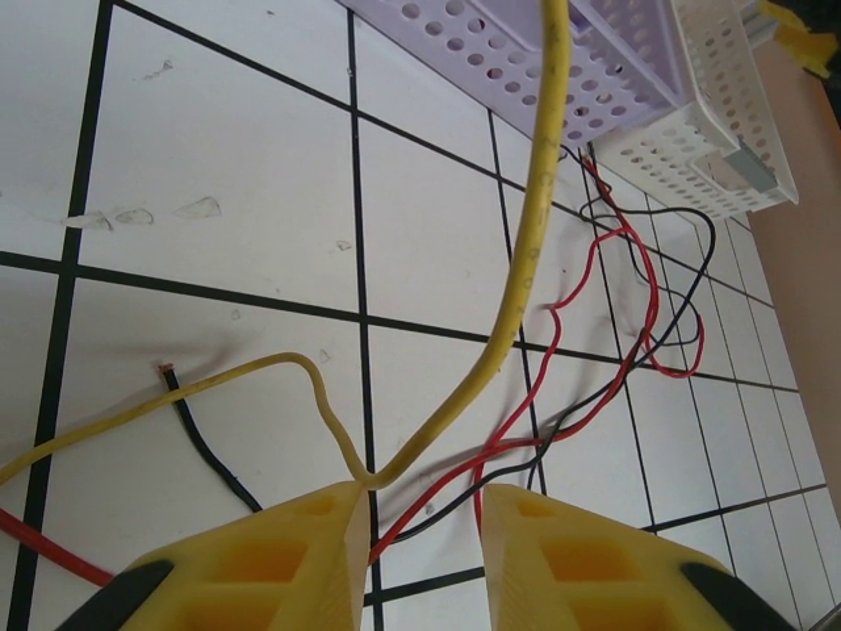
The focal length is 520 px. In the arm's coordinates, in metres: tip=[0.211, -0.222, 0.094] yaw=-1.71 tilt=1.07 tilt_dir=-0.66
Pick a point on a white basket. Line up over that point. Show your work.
White basket: pixel (711, 157)
Spot straight below the gripper: (230, 519)
Error right in the image ≈ 0.293 m
Error up in the image ≈ 0.249 m
Image right, in the arm's axes = (cos(yaw), sin(yaw)) = (cos(-1.71), sin(-1.71)) = (-0.139, -0.990)
Image up, in the arm's axes = (-sin(yaw), cos(yaw)) = (0.990, -0.139)
Move = error right × image right + error up × image up = 0.293 × (-0.139, -0.990) + 0.249 × (0.990, -0.139) = (0.206, -0.325) m
Goal = tip + move = (0.211, -0.222) + (0.206, -0.325) = (0.417, -0.547) m
Length of the move = √(0.206² + (-0.325)²) = 0.385 m
Lined up before the move (within 0.02 m)? 0.385 ≥ 0.02, so no
